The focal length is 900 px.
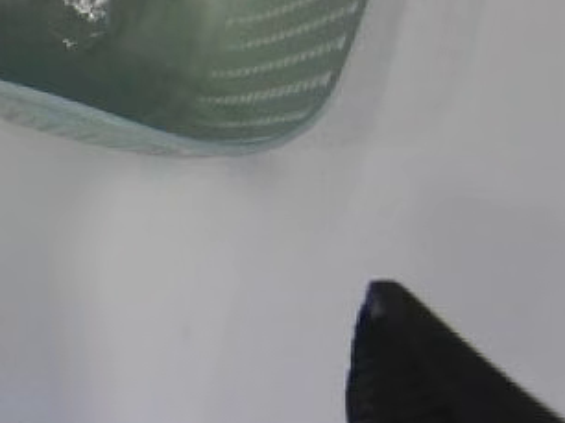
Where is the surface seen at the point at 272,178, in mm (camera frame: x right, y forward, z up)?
(-4, 333, 12)

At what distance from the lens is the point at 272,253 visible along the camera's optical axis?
33.1 centimetres

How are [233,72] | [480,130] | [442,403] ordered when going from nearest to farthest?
[442,403] < [233,72] < [480,130]

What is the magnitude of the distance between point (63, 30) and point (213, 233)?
88 millimetres

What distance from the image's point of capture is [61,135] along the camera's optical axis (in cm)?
28.9

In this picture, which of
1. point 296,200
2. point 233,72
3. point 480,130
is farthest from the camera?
point 480,130

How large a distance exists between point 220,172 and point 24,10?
89 millimetres

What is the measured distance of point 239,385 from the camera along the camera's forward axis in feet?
1.054

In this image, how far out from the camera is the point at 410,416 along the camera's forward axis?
101 millimetres

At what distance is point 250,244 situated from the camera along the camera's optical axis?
0.327 meters

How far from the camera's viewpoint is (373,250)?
34.8 centimetres

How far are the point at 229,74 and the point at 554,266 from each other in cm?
16.0

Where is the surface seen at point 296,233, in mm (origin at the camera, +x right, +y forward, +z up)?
(5, 335, -8)

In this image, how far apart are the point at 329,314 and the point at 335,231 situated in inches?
1.19

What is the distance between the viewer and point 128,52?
311mm

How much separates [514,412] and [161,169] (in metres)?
0.235

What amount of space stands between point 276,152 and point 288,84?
0.070 metres

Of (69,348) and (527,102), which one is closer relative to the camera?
(69,348)

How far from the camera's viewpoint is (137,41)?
313mm

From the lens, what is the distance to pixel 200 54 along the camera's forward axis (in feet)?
1.054

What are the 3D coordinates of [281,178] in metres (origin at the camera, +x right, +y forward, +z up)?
(0.000, 0.334, 0.012)

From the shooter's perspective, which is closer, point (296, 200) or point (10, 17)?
point (10, 17)

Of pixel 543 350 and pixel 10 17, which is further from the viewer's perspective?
pixel 543 350
